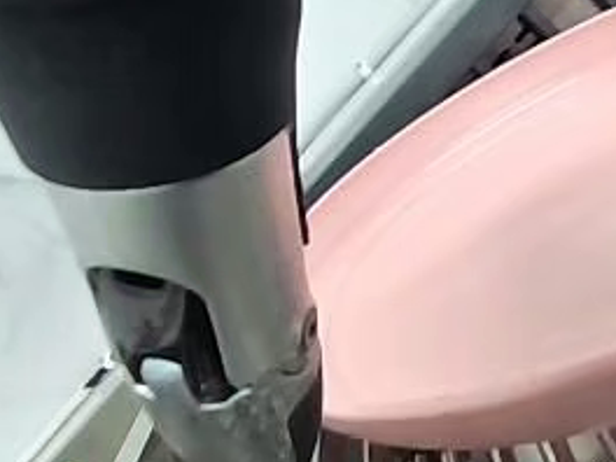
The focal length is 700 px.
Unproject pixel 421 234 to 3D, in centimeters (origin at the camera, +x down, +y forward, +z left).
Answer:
(0.1, 23.9, -3.9)

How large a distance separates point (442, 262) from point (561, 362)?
0.448 feet

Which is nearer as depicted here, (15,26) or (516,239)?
(15,26)

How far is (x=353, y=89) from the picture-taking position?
47.8 centimetres

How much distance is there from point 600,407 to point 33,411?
17.81 inches

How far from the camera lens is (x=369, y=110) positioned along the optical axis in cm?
44.7

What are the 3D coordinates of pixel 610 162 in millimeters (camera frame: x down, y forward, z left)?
(-20, 202, -89)

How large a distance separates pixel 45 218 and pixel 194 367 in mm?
423

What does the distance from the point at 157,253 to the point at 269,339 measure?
0.015m

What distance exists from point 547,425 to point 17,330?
17.31 inches

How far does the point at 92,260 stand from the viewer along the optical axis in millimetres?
67

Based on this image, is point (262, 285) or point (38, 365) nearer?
point (262, 285)

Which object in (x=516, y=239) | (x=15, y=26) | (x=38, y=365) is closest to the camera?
(x=15, y=26)

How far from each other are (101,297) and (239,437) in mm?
20

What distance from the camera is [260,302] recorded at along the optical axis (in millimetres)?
69

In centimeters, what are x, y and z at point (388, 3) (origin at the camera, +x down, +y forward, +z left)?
(-15.9, 48.2, -5.6)

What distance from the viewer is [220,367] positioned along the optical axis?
0.232 feet

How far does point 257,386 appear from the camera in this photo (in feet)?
0.240

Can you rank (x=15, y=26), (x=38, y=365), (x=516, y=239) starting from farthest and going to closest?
1. (x=38, y=365)
2. (x=516, y=239)
3. (x=15, y=26)

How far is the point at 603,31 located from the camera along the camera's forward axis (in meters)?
0.240

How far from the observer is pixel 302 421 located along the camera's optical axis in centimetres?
8.1

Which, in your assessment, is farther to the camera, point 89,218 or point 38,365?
point 38,365

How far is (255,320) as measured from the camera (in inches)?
2.73
